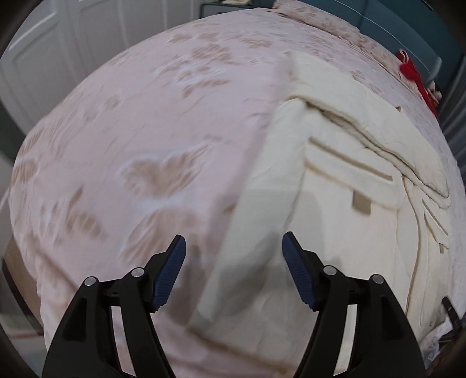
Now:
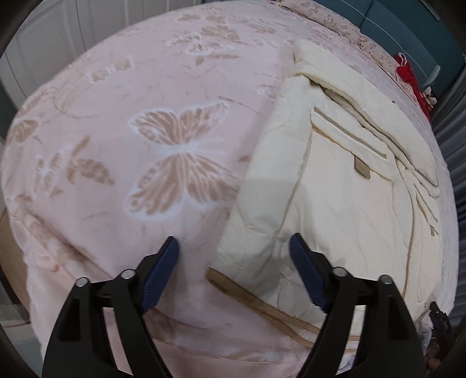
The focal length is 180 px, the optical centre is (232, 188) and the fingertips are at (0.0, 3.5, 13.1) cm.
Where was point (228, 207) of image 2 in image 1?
[212, 263]
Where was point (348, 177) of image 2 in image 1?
[344, 220]
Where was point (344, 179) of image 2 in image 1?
[340, 222]
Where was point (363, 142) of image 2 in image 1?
[366, 166]
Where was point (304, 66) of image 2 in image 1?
[299, 86]
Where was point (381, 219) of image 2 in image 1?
[380, 258]
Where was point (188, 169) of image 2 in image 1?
[174, 223]
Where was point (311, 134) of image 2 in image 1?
[303, 174]
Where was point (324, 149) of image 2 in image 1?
[317, 192]
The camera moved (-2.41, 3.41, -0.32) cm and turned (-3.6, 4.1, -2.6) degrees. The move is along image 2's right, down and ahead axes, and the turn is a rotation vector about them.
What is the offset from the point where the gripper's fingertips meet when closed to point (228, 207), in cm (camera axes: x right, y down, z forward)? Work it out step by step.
In image 1: (212, 263)
Lens distortion: too large to triangulate
Depth ≈ 13.9 cm
Right of the camera = (x − centre x) × depth / focal length = (228 − 232) × 13.9 / 180 = -0.3 cm
Down from the camera = (y − centre y) × depth / focal length = (207 − 188) × 13.9 / 180 = 1.5 cm
Offset = (right, down, depth) − fingertips = (-0.3, 1.5, 13.9) − (0.0, 3.5, 13.1) = (-0.3, -2.0, 0.8) cm
Would closing now pinch that exact spot? maybe
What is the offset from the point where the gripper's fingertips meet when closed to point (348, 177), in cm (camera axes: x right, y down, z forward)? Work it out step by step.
In image 1: (344, 220)
Lens distortion: too large to triangulate
Depth ≈ 14.9 cm
Right of the camera ≈ 11.2 cm
Down from the camera ≈ -1.1 cm
Offset = (right, down, depth) − fingertips = (11.2, -1.1, 14.9) − (0.0, 3.5, 13.1) = (11.2, -4.6, 1.8) cm
Would closing now pinch that exact spot? no
